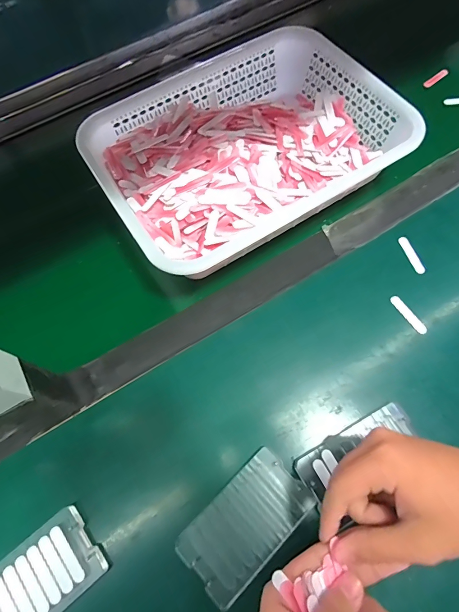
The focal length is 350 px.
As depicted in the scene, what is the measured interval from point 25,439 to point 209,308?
239 mm

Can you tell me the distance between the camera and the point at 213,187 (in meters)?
0.40

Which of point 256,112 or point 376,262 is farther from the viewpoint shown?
point 256,112

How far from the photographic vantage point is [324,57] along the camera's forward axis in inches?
18.91

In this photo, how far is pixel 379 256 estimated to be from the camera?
1.402 ft

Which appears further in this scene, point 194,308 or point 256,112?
point 256,112

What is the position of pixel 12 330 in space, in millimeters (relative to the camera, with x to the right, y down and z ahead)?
(-396, 44, 640)

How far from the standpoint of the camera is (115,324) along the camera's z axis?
77.0cm

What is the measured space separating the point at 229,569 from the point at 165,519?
7.1 centimetres

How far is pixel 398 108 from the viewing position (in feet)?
1.39

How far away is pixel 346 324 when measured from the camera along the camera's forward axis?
1.304ft

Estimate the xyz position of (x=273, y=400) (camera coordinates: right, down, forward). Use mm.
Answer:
(47, 101, 373)

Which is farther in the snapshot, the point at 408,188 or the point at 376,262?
the point at 408,188

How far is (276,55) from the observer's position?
0.50 meters

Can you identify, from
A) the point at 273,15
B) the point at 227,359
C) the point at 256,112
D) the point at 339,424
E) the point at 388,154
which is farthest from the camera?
the point at 273,15

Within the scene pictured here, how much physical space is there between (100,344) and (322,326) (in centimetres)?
51.2

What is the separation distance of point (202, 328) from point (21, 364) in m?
0.18

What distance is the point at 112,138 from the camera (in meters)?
0.46

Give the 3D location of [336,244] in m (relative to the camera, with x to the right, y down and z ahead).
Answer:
(0.133, -0.077, 0.436)

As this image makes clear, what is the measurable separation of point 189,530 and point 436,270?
39.1 centimetres

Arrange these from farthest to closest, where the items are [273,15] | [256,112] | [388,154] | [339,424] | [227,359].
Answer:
[273,15] > [256,112] > [388,154] > [227,359] > [339,424]

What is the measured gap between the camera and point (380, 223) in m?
0.45

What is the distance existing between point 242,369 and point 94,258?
1.724ft
